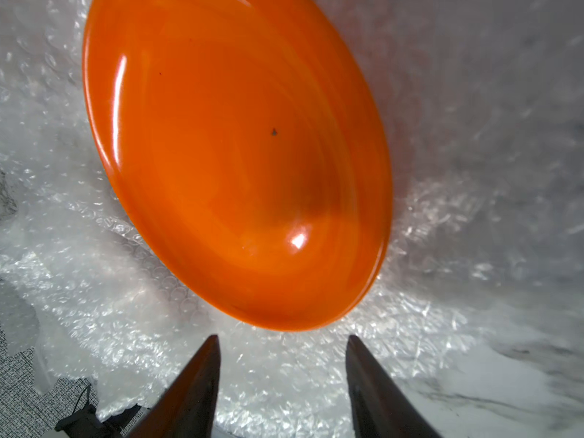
Is the orange dinner plate near (239, 163) less than 2 in from the gripper's fingertips? (Y/N) N
